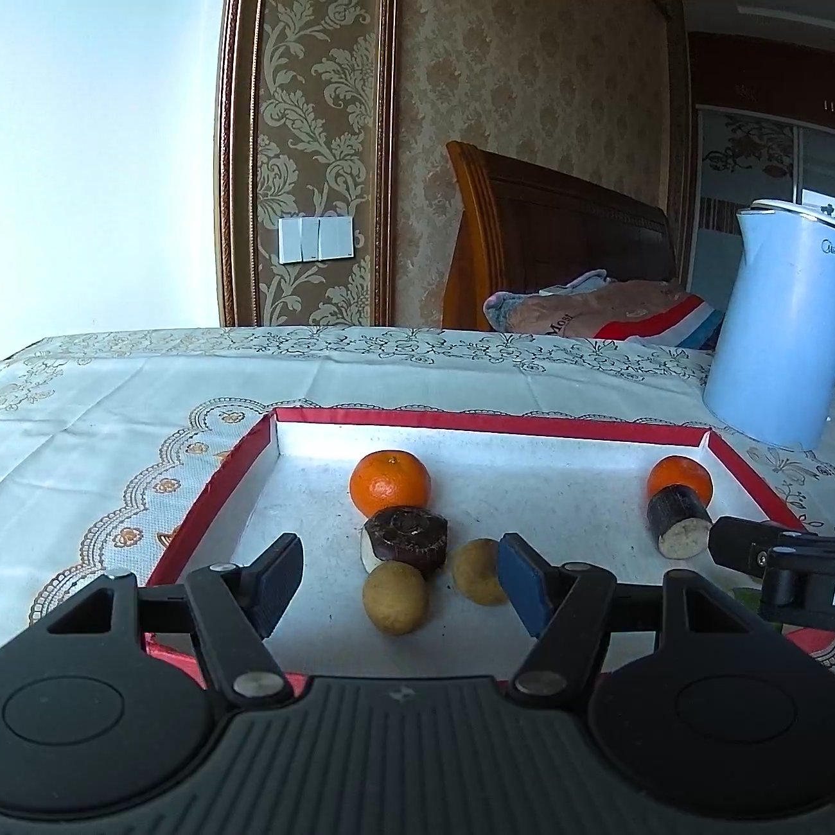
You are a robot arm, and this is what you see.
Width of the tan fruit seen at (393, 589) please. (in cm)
2.6cm
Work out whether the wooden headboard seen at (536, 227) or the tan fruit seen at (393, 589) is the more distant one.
the wooden headboard
